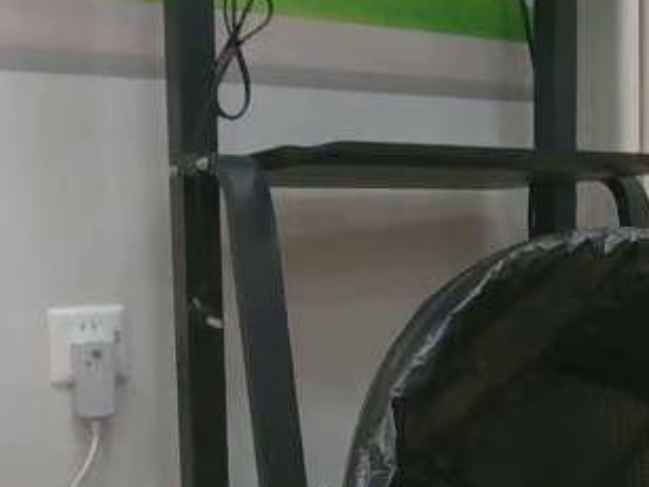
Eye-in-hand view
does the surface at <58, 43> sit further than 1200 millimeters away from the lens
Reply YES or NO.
NO
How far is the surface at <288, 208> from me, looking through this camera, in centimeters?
It's 105.1 centimeters away.
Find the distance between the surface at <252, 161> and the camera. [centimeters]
77.8 centimeters from the camera.
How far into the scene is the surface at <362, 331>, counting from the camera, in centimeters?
Around 110.8 centimeters.
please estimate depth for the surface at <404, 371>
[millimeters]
Around 208 millimeters.
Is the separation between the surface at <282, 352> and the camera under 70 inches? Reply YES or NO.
YES
